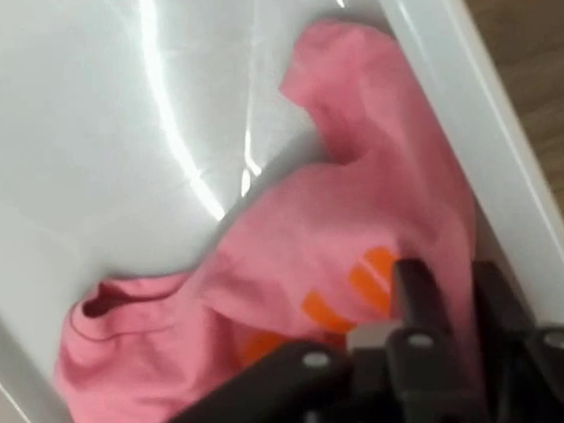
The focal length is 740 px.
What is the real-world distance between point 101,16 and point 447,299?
0.163 metres

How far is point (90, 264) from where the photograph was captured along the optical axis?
0.997 ft

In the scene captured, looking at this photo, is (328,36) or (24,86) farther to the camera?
(24,86)

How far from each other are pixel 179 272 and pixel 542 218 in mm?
174

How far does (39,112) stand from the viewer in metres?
0.277

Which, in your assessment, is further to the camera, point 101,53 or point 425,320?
point 101,53

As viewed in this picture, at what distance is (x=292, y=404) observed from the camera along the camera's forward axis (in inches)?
4.31

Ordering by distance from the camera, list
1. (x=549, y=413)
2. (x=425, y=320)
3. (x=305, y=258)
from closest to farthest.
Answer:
(x=549, y=413)
(x=425, y=320)
(x=305, y=258)

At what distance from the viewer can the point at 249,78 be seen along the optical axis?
255mm

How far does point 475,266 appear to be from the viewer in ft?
0.526

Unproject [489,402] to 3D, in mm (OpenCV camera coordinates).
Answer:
(40, 37, 141)

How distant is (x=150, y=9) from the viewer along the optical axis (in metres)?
0.251

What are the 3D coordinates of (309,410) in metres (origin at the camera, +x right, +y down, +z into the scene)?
(0.004, 0.030, 0.112)

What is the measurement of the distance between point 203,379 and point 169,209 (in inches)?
2.56

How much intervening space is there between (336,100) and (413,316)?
104 millimetres

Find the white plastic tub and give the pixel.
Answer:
[468, 86]

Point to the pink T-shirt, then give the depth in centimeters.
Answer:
(335, 216), 19.9 centimeters

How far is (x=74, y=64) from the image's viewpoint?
0.874 ft

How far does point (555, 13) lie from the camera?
22.6 cm
